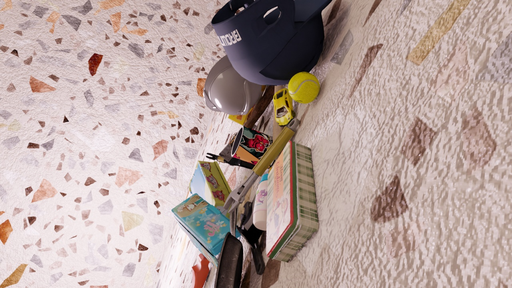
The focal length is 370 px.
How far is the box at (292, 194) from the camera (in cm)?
66.3
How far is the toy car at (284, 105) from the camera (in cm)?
88.2
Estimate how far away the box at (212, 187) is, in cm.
117.7
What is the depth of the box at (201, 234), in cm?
103.1
